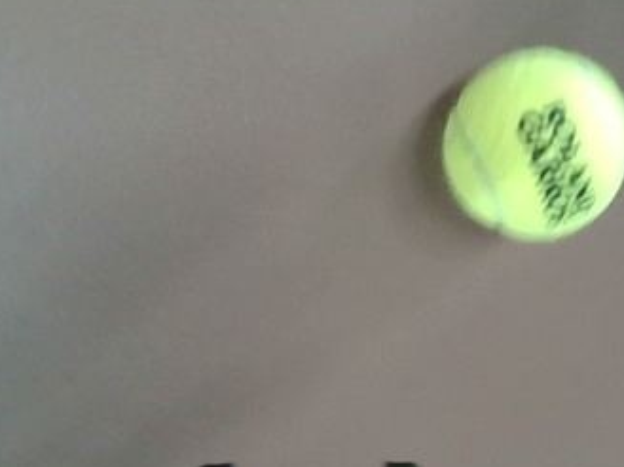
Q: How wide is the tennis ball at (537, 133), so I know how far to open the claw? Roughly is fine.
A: Roughly 6 cm.
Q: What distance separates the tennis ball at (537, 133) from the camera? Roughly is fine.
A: Approximately 25 cm.
